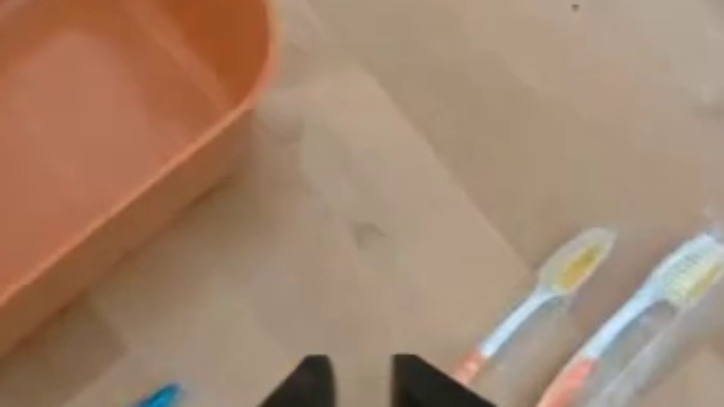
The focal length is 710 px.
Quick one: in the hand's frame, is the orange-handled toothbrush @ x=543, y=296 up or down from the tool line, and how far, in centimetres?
Down: 5.2 cm
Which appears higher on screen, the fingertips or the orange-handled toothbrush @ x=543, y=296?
The orange-handled toothbrush @ x=543, y=296
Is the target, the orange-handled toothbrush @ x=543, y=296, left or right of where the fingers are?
Right
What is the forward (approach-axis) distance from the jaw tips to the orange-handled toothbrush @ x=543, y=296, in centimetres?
15.3 cm
